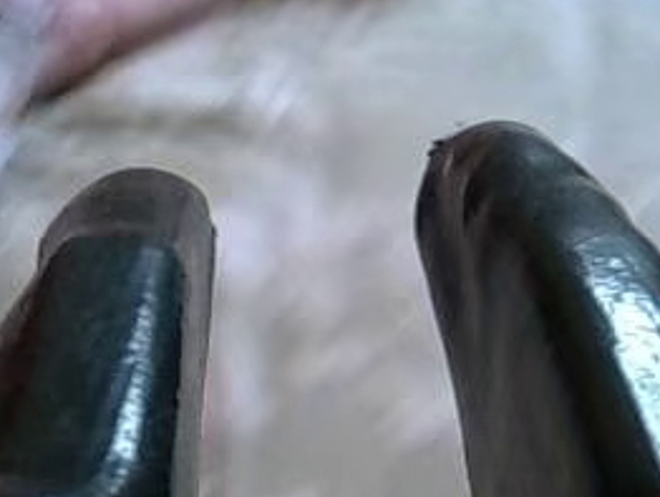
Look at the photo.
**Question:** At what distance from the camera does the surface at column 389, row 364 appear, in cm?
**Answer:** Close to 44.9 centimeters.

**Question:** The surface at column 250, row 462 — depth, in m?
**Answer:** 0.413 meters.

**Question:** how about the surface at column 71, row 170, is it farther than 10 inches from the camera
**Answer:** yes

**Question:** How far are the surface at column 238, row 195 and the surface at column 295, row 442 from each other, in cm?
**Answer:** Roughly 14.5 centimeters.

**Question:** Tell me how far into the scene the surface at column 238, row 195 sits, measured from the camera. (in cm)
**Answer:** 51.2 centimeters, roughly.

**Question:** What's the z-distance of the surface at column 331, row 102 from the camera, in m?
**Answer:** Depth: 0.564 meters.

